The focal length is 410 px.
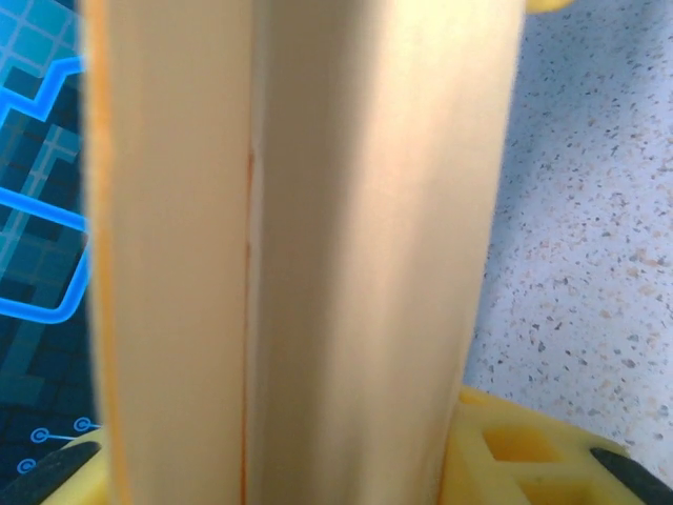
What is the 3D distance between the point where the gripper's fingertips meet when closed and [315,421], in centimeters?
3.9

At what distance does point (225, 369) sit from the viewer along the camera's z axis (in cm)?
5.5

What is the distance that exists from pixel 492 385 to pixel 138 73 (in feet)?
0.650

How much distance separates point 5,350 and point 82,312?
0.084 metres

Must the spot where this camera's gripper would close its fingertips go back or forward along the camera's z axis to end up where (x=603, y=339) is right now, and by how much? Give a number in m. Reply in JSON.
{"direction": "forward", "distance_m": 0.072}

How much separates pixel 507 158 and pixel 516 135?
15 millimetres

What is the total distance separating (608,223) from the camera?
179mm

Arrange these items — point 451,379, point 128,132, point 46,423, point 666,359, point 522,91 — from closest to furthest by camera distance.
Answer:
point 128,132 < point 451,379 < point 666,359 < point 522,91 < point 46,423

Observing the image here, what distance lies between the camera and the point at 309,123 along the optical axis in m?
0.050

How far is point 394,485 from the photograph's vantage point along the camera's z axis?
62 mm

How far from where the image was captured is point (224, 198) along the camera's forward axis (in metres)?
0.050

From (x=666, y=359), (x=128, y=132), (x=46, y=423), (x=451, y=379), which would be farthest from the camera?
(x=46, y=423)

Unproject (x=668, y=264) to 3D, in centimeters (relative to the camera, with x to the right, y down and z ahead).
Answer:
(12.8, 0.5, 15.6)

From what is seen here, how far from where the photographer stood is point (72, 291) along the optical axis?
0.489 meters

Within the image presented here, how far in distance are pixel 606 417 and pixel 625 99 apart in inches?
5.69

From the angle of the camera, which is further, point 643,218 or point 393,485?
point 643,218

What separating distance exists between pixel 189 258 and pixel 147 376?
1.5 cm

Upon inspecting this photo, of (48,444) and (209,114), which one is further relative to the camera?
(48,444)

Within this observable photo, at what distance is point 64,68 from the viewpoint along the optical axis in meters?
0.468

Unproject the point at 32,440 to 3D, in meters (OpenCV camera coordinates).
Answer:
(-0.360, 0.223, 0.480)

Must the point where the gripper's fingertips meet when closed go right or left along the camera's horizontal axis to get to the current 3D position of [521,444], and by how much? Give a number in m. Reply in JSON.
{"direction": "right", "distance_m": 0.030}

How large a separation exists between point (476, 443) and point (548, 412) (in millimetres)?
131

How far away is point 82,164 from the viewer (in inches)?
19.06

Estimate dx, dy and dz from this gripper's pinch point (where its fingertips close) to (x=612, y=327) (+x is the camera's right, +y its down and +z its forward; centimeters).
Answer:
(11.0, -0.4, 7.0)

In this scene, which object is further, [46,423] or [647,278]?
[46,423]

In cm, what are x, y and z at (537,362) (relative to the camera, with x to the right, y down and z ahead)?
(9.0, 4.9, 18.2)

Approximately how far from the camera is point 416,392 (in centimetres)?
6.0
